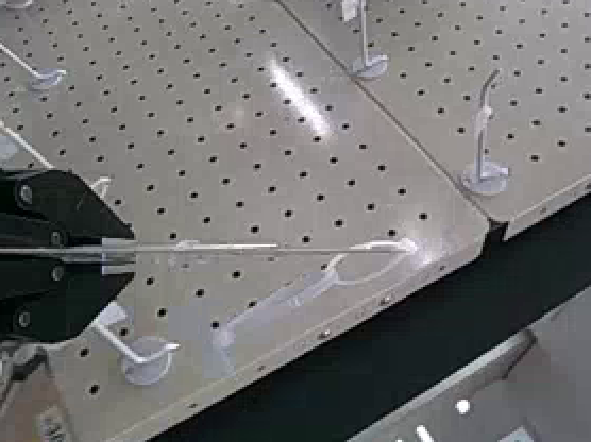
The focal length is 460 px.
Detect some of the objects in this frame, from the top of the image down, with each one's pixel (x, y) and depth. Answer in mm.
white display hook: [366, 66], 445 mm
white display hook: [485, 177], 362 mm
white display hook: [290, 298], 326 mm
white display hook: [145, 364], 301 mm

